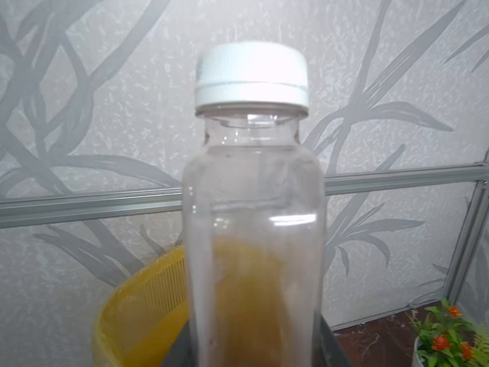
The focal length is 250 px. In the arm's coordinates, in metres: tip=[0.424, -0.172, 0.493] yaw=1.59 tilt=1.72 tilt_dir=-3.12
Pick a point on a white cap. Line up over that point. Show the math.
White cap: at (246, 72)
Where the gripper would land: (254, 320)
Error right in the picture ≈ -0.004 m
Error up in the picture ≈ -0.002 m
Picture right, in the arm's axes = (cos(yaw), sin(yaw)) = (cos(1.59), sin(1.59)) = (-0.019, 1.000)
Picture up, in the arm's axes = (-sin(yaw), cos(yaw)) = (-1.000, -0.019)
Move = error right × picture right + error up × picture up = -0.004 × (-0.019, 1.000) + (-0.002) × (-1.000, -0.019) = (0.002, -0.004) m
Target = tip + move = (0.424, -0.172) + (0.002, -0.004) = (0.426, -0.176) m
Length of the move = √(0.002² + (-0.004)²) = 0.004 m
Lined up before the move (within 0.02 m)? 0.004 < 0.02, so yes
